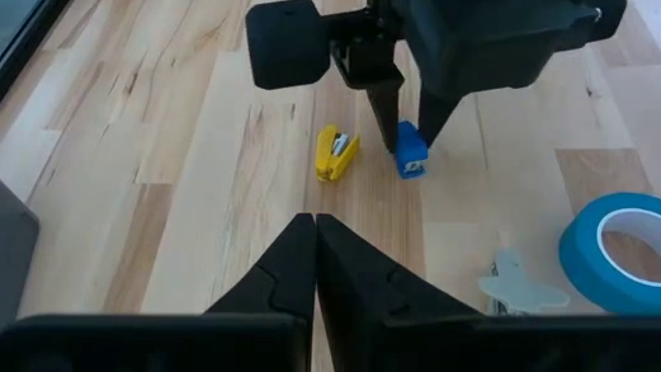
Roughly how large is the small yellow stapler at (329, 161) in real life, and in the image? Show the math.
True span ≈ 3.7 cm
Endpoints: (321, 180), (341, 134)
Apparent span = √((341 − 321)² + (180 − 134)²) = 50 px
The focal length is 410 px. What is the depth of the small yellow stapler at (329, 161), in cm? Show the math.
Depth = focal length × true span / apparent span = 410 × 3.7 / 50 = 30.3 cm
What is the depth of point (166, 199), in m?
0.31
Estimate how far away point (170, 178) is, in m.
0.32
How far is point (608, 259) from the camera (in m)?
0.20
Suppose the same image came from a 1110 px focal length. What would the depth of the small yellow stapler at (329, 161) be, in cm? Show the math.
Depth = focal length × true span / apparent span = 1110 × 3.7 / 50 = 82.1 cm
